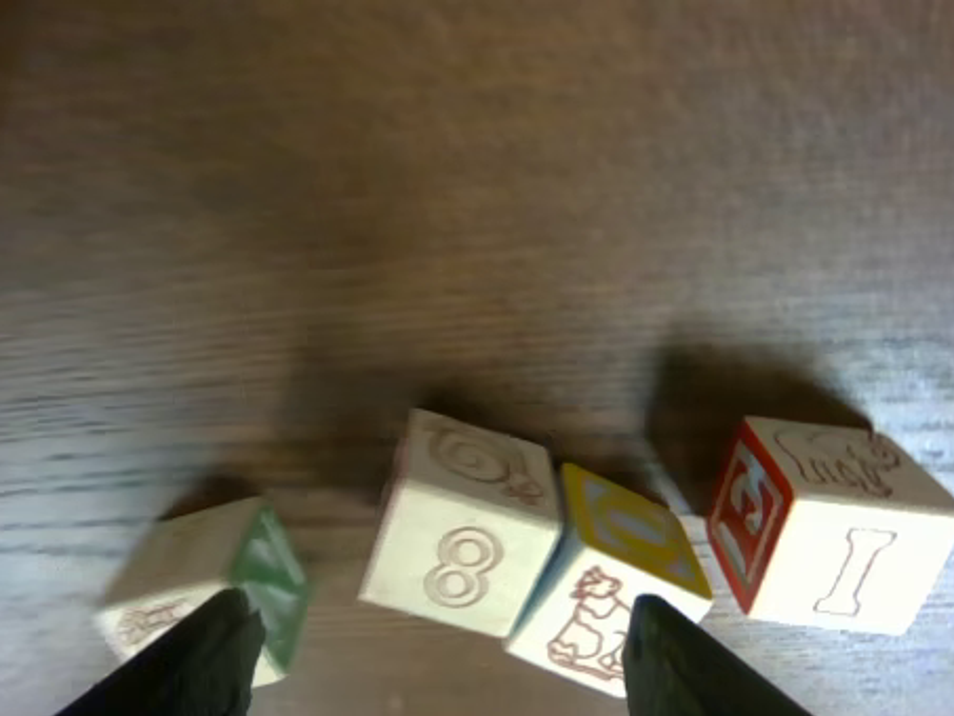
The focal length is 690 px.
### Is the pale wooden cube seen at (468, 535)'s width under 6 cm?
yes

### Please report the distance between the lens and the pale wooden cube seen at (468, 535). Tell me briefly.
Around 12.4 cm.

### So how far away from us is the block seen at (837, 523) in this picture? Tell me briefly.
Maybe 11.9 cm.

